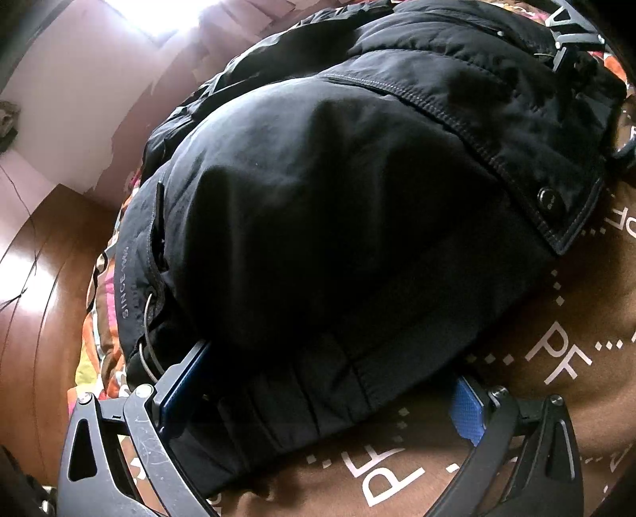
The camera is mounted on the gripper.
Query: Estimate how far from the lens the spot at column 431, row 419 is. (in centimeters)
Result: Somewhere near 8.0 cm.
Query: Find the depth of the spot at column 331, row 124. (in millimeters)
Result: The camera is 77 mm from the spot at column 331, row 124.
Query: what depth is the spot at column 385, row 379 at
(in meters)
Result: Its depth is about 0.077 m.
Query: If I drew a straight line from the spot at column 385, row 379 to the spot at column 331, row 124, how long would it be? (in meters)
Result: 0.093 m
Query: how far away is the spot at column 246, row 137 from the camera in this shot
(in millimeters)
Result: Somewhere near 87 mm.
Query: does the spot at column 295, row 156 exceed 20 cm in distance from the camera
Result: No.
